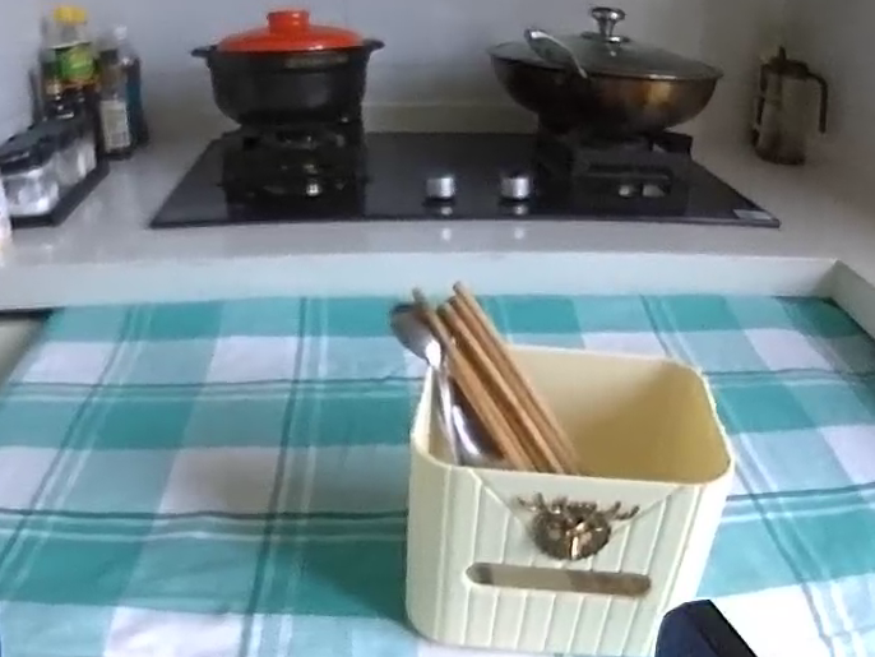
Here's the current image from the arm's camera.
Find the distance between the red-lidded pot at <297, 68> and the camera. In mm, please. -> 910 millimetres
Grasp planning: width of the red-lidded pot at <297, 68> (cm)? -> 20.2 centimetres
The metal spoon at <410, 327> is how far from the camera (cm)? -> 45.0 centimetres
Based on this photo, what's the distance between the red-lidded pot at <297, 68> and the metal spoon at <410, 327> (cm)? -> 58.3 centimetres
